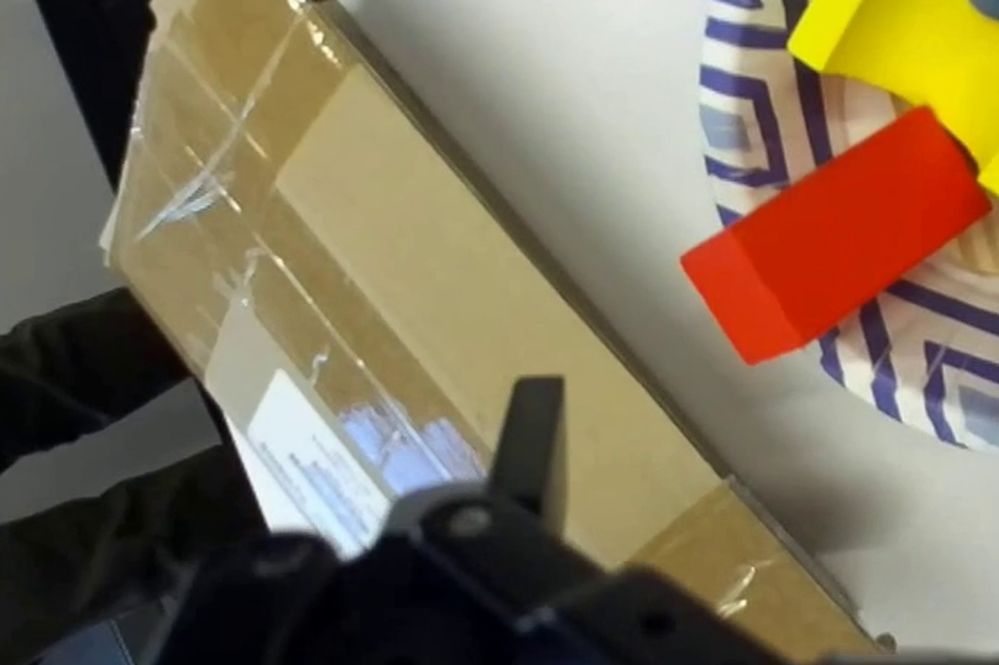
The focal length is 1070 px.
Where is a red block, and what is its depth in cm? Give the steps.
Pixel: (865, 217)
Endpoints: (715, 319), (965, 156)
Span in the image = sqrt((965 - 715)^2 + (319 - 156)^2) = 298 px
Actual span ≈ 6.4 cm
Distance from the camera = focal length * actual span / span in the image = 1070 * 6.4 / 298 = 23.0 cm
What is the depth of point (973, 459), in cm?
28.0
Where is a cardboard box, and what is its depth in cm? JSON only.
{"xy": [344, 279], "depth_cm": 28.9}
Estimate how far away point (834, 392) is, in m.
0.295
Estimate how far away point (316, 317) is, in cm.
30.5
